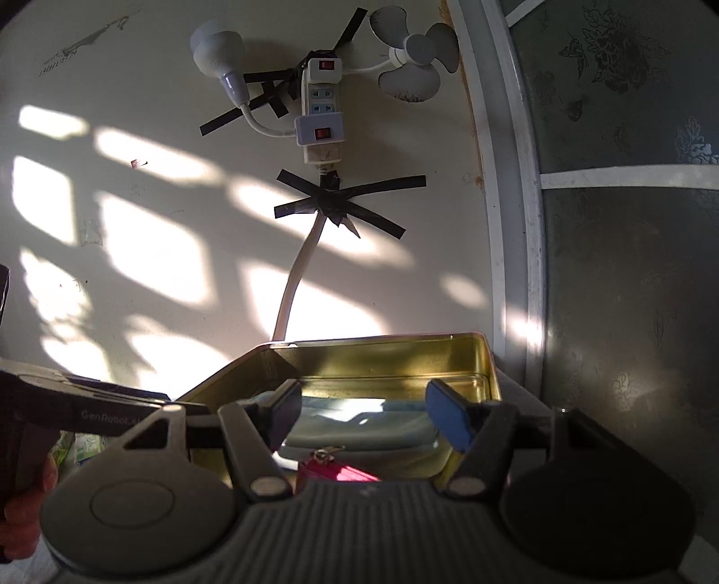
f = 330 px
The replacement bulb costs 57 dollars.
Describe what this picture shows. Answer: An open gripper faces a gold-coloured tin with a red item in it, in front of a sunlit wall where a power strip with a bulb and a small fan is taped up.
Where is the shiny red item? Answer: Inside the gold-coloured tin
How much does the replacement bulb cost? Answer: The replacement bulb costs 57 dollars.
How far does the tin near 382,360 lie from the point of view of this shot? Reply in plain English. Answer: From where the picture was taken, the tin near 382,360 is about 42.2 centimeters away.
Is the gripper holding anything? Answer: No, its jaws are open and do not appear to be gripping anything.
Please give distance of the taped power strip near 321,117 from the tin near 382,360. Reply in plain English. Answer: The straight-line distance between the taped power strip near 321,117 and the tin near 382,360 is 32.9 centimeters.
Does the camera see the taped power strip near 321,117 from a shorter distance than the spot at 219,311? Answer: yes
From where this photo was taken, how far away is the spot at 486,469? Reply in plain English. Answer: Seen from the camera, the spot at 486,469 lies at a depth of 6.2 centimeters.
